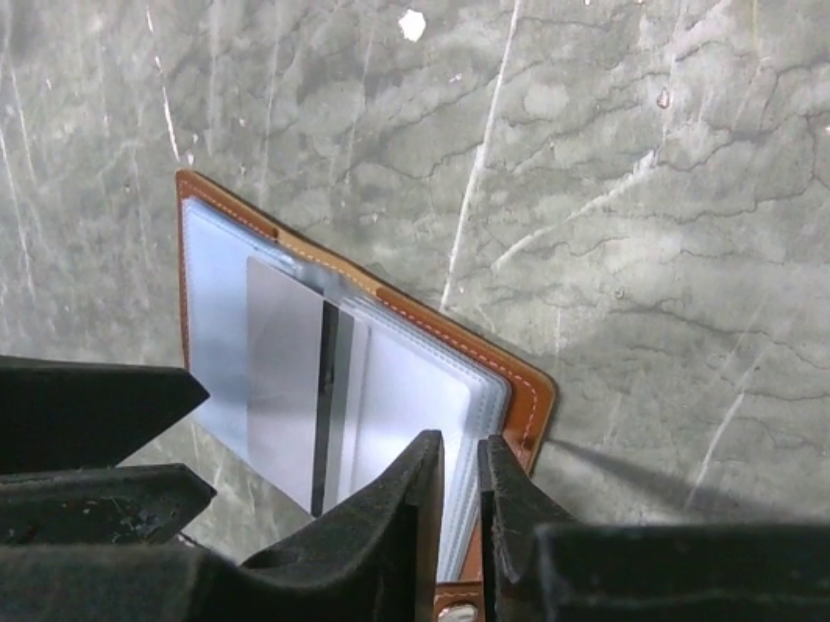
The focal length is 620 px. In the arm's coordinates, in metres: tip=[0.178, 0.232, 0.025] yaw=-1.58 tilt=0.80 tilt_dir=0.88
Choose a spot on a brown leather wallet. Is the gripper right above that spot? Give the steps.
Brown leather wallet: at (520, 427)
Going straight down, the gripper lands at: (492, 426)
Gap right in the image ≈ 0.006 m
Gap up in the image ≈ 0.000 m
Image right, in the arm's axes = (cos(yaw), sin(yaw)) = (cos(-1.58), sin(-1.58)) = (-0.009, -1.000)
Image up, in the arm's axes = (-sin(yaw), cos(yaw)) = (1.000, -0.009)
Move = gap right * image right + gap up * image up = 0.006 * (-0.009, -1.000) + 0.000 * (1.000, -0.009) = (0.000, -0.006) m
Target = tip + move = (0.178, 0.232) + (0.000, -0.006) = (0.178, 0.226) m
Distance to move = sqrt(0.000^2 + (-0.006)^2) = 0.006 m
Lined up (within 0.02 m)? 0.006 < 0.02, so yes
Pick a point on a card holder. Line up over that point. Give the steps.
Card holder: at (322, 365)
Going straight down, the gripper lands at: (492, 426)
Gap right in the image ≈ -0.061 m
Gap up in the image ≈ 0.002 m
Image right, in the arm's axes = (cos(yaw), sin(yaw)) = (cos(-1.58), sin(-1.58)) = (-0.009, -1.000)
Image up, in the arm's axes = (-sin(yaw), cos(yaw)) = (1.000, -0.009)
Move = gap right * image right + gap up * image up = -0.061 * (-0.009, -1.000) + 0.002 * (1.000, -0.009) = (0.003, 0.061) m
Target = tip + move = (0.178, 0.232) + (0.003, 0.061) = (0.181, 0.293) m
Distance to move = sqrt(0.003^2 + 0.061^2) = 0.061 m
Lined up already (within 0.02 m)? 0.061 >= 0.02, so no
